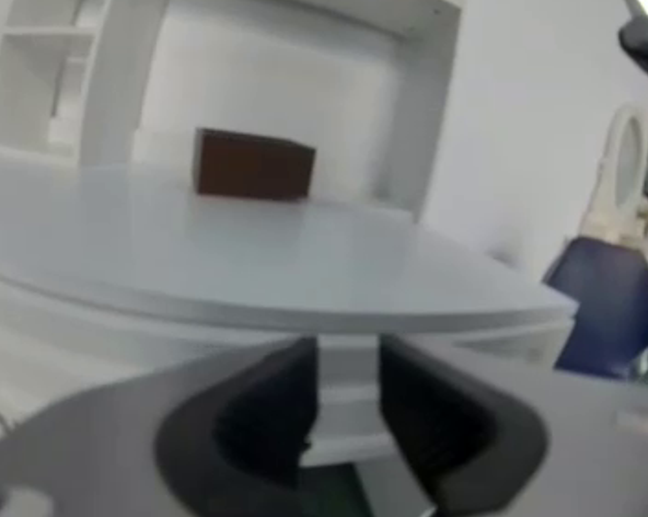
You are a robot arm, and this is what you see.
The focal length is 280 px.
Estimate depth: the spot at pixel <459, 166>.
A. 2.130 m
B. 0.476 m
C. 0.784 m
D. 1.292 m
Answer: C
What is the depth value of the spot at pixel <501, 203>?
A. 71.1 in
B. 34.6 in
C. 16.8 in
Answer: B
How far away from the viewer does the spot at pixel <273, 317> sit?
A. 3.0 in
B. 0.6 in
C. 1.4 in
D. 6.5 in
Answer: D
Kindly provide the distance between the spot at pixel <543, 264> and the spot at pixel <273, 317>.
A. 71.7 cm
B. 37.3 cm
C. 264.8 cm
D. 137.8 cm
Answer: D
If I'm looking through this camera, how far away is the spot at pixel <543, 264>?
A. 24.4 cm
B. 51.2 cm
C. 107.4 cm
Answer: C
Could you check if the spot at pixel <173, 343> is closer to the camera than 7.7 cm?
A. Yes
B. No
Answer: B
